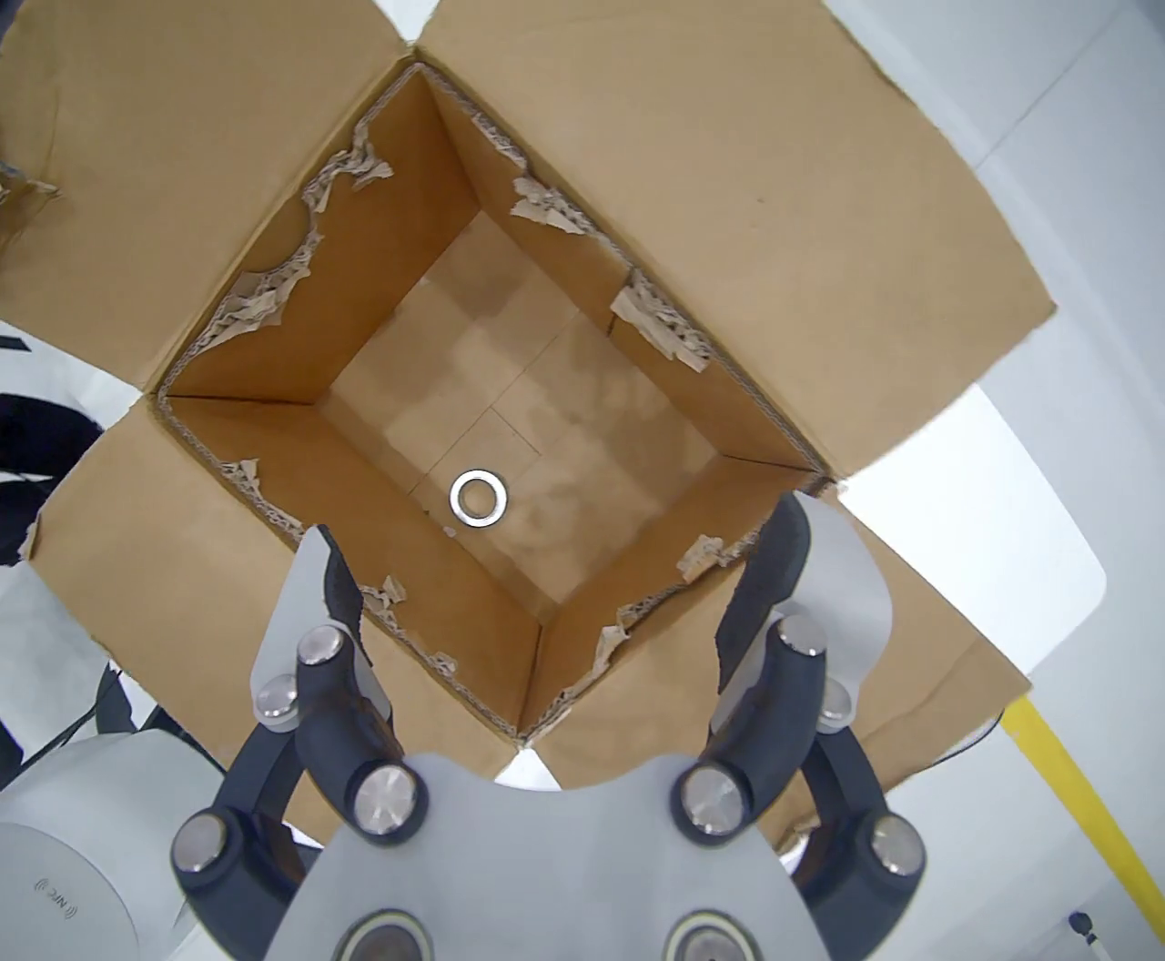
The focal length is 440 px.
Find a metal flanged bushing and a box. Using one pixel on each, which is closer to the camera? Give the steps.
Metal flanged bushing: at (491, 479), depth ≈ 39.0 cm
Box: at (665, 271), depth ≈ 20.9 cm
Depths: 20.9 < 39.0
Closer to the camera: box
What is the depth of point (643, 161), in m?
0.196
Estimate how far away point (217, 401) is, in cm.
28.1
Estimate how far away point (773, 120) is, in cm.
18.2
